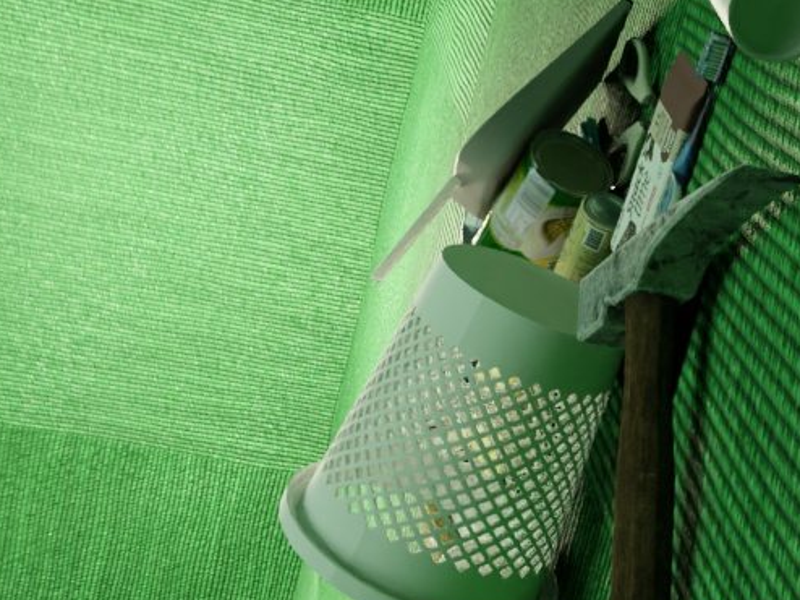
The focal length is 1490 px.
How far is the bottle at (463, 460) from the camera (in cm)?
118.1
